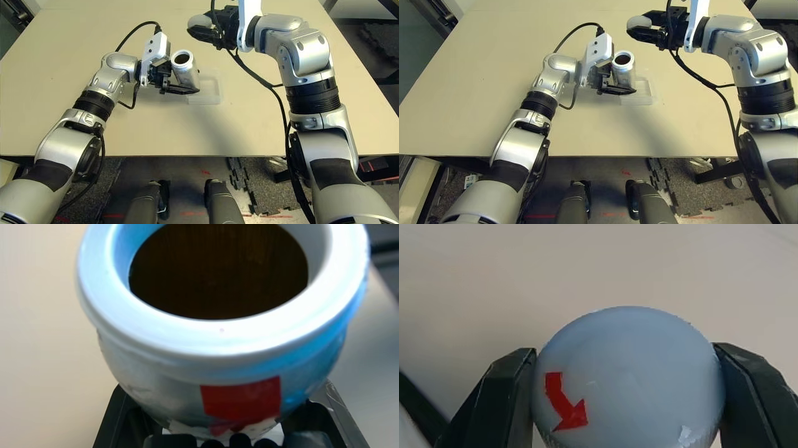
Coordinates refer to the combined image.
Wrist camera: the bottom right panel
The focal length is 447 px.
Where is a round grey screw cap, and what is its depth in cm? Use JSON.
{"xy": [627, 393], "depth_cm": 11.4}
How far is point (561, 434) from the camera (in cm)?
10.9
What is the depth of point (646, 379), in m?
0.117
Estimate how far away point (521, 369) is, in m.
0.110
